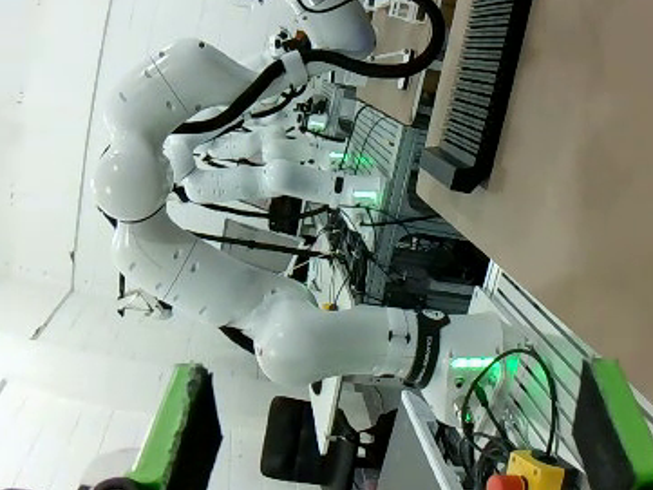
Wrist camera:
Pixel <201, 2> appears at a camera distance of 496.0 cm.
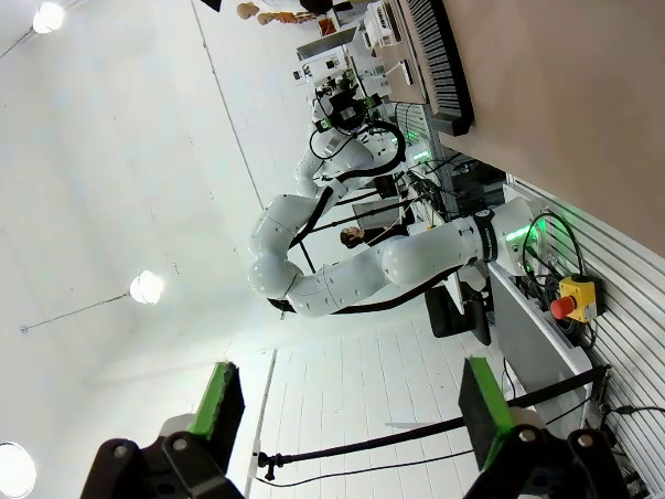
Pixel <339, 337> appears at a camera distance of 416.8 cm.
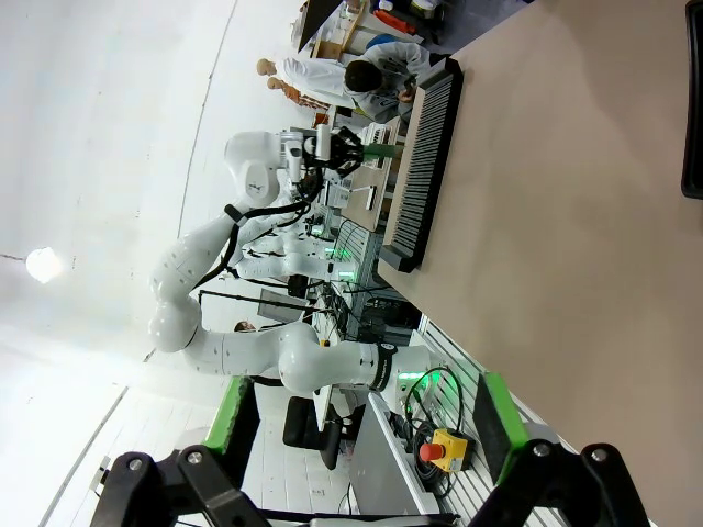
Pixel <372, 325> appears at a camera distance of 243.6 cm.
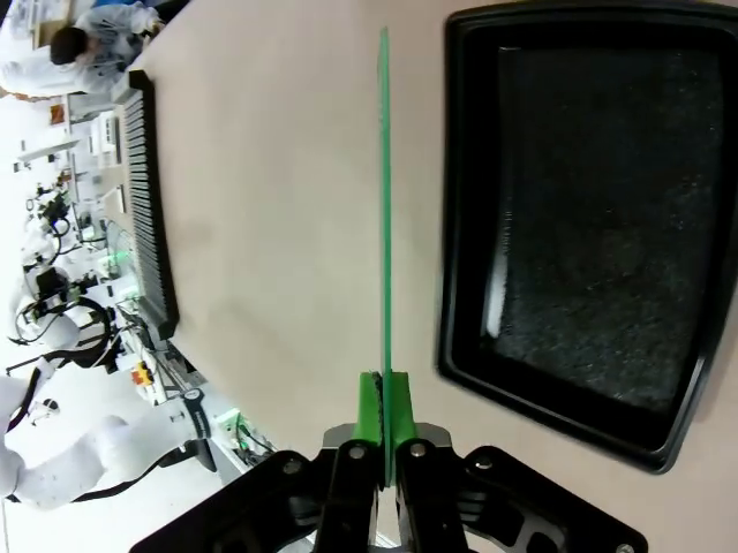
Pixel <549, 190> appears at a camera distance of 17.6 cm.
